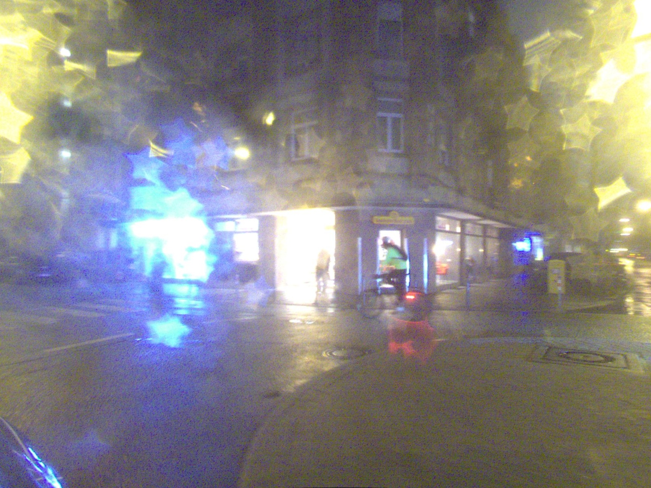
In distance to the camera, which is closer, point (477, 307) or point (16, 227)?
point (477, 307)

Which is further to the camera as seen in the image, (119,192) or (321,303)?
(119,192)

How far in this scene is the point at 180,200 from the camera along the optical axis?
20.5 metres

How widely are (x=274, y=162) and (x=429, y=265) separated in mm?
9539

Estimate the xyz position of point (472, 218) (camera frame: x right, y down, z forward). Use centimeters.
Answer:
(679, -111, 1841)

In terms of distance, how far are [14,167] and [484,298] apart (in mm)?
36040

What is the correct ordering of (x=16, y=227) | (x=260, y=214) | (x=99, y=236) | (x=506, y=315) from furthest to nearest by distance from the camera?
(x=16, y=227) > (x=99, y=236) > (x=260, y=214) > (x=506, y=315)

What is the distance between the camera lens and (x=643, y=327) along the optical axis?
8.04 m

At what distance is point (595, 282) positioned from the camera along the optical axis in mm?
16771

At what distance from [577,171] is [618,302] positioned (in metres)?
5.55

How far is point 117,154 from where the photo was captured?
945 inches

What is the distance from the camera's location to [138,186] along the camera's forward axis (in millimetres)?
22986

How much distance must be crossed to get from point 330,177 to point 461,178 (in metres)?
6.72

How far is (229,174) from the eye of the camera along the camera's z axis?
60.6 feet

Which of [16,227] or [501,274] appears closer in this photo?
[501,274]

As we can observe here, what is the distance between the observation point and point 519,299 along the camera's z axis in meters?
13.0

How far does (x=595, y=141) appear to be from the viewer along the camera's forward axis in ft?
49.7

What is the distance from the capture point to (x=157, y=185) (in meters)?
21.4

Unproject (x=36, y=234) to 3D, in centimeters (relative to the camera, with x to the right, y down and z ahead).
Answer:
(-1791, -62, 2607)

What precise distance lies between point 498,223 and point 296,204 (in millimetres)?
12372

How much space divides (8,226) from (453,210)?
35.3m

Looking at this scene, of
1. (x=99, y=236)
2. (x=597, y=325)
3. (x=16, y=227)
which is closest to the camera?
(x=597, y=325)

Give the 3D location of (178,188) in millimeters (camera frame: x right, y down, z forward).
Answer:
(-7484, -2730, 21011)
